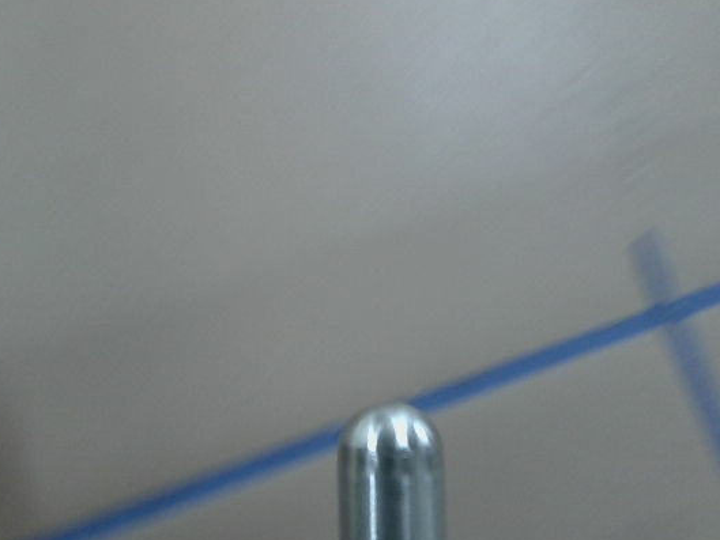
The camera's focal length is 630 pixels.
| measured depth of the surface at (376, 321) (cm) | 33 |
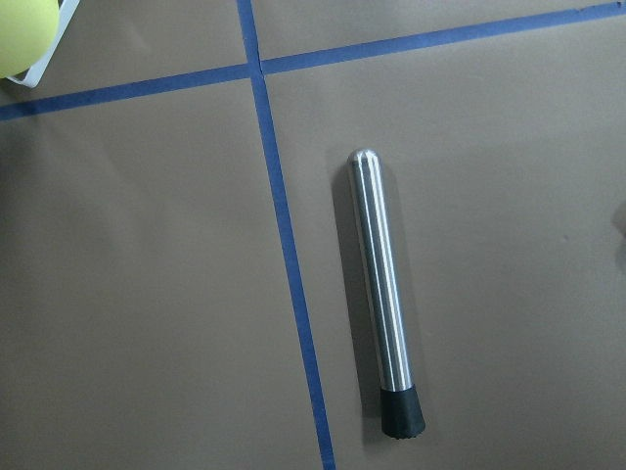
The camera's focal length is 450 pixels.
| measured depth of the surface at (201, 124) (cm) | 32 |
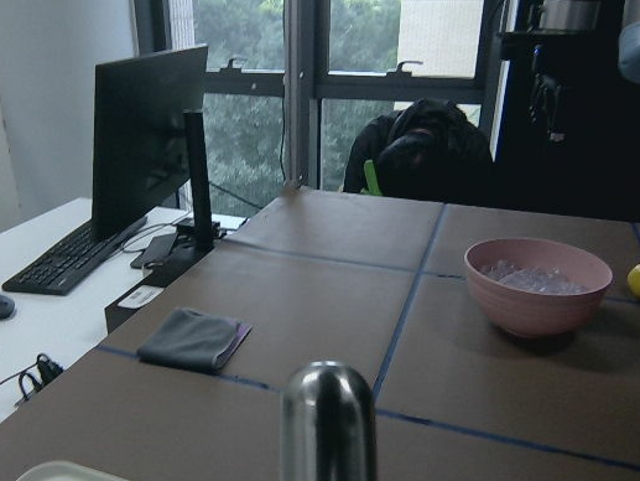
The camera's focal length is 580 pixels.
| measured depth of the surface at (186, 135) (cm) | 119 |
